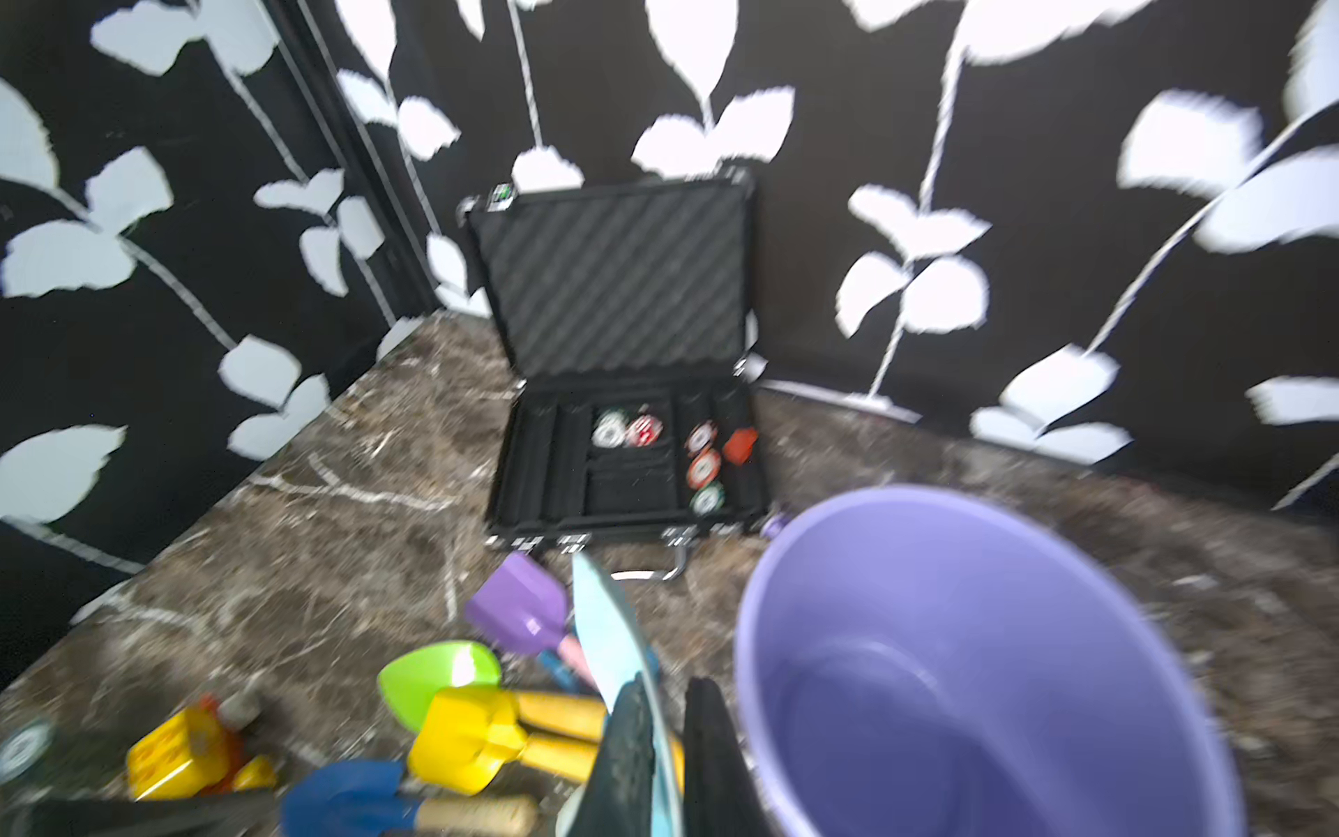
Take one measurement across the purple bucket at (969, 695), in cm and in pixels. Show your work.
Actual size ~ 21.5 cm
Opposite edges: (736, 662), (1178, 662)
Size in the image = 1178 - 736 = 442 px
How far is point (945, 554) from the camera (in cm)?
30.9
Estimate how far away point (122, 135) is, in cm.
46.5
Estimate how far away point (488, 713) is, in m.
0.373
